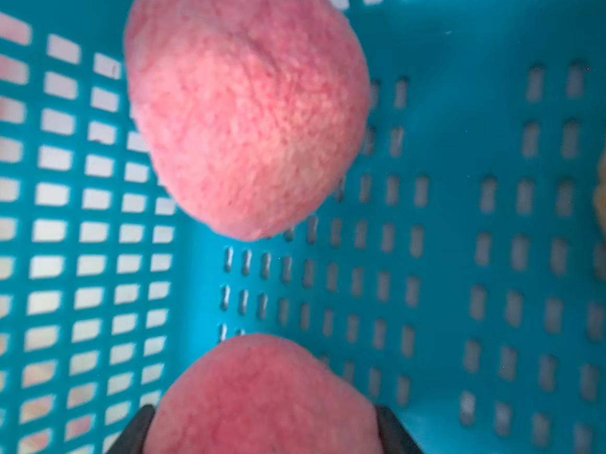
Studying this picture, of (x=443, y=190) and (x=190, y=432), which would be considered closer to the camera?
(x=190, y=432)

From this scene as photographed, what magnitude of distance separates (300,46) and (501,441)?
0.116 metres

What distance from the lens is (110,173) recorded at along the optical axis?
11.8cm

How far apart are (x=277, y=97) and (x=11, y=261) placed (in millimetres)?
90

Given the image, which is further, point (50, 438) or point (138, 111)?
point (50, 438)

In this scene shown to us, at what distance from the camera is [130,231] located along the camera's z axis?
4.93 inches

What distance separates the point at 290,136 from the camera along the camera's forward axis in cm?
8.0

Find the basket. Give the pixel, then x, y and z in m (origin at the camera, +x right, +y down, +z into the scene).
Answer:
(517, 295), at (0.061, 0.018, 0.109)

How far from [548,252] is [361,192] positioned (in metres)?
0.055

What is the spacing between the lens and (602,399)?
0.101m

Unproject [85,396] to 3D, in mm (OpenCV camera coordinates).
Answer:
(-77, 56, 115)

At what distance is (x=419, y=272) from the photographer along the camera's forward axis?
0.389 ft

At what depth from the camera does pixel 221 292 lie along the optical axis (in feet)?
0.482

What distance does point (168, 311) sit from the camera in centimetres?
14.2

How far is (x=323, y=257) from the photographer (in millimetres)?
131

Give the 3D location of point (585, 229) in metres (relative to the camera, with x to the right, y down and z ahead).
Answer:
(0.075, 0.001, 0.103)

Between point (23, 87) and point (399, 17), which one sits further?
point (399, 17)

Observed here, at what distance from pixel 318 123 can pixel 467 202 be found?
0.058m
